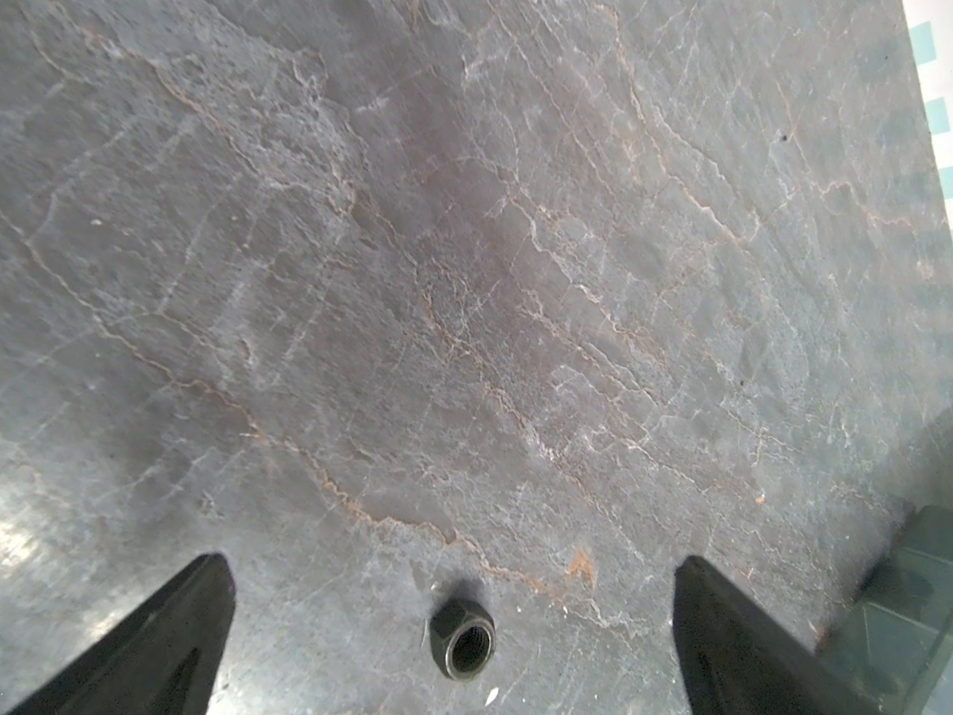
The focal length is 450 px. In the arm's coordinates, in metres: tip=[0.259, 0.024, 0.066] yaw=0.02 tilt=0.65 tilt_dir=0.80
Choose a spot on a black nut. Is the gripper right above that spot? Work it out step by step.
Black nut: at (462, 632)
Going straight down, the gripper lands at: (355, 491)
Error right in the picture ≈ 0.033 m
Error up in the picture ≈ -0.047 m
Picture right, in the arm's axes = (cos(yaw), sin(yaw)) = (cos(0.02), sin(0.02)) = (1.000, 0.020)
Picture up, in the arm's axes = (-sin(yaw), cos(yaw)) = (-0.020, 1.000)
Move = error right × picture right + error up × picture up = 0.033 × (1.000, 0.020) + (-0.047) × (-0.020, 1.000) = (0.034, -0.046) m
Target = tip + move = (0.259, 0.024) + (0.034, -0.046) = (0.293, -0.022) m
Distance to move = √(0.034² + (-0.046)²) = 0.057 m
Lined up (within 0.02 m)? 0.057 ≥ 0.02, so no
